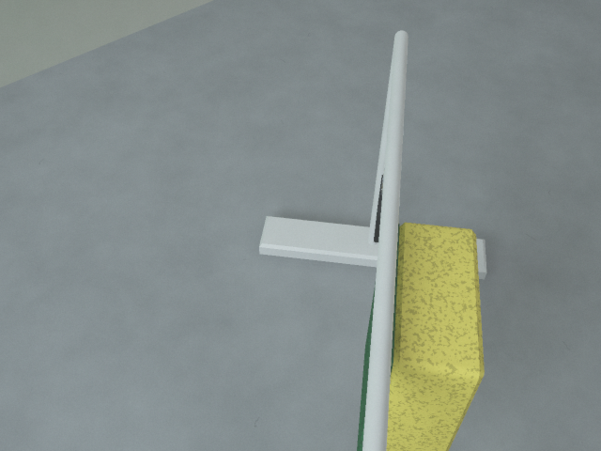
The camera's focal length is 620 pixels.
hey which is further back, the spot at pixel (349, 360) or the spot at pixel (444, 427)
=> spot at pixel (349, 360)
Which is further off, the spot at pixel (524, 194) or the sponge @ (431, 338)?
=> spot at pixel (524, 194)
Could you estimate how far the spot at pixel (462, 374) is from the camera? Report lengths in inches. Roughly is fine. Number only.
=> 8
